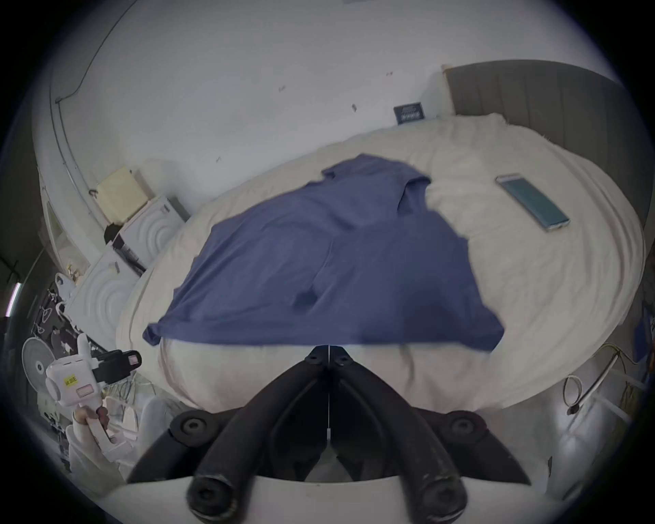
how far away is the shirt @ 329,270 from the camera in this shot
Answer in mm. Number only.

268

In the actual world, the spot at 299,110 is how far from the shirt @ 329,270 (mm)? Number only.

1127

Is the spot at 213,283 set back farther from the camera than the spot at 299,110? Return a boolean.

false

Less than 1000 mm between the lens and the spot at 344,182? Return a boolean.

true

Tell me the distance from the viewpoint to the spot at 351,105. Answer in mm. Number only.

875

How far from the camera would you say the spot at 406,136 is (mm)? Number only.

599

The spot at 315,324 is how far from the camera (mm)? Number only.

217

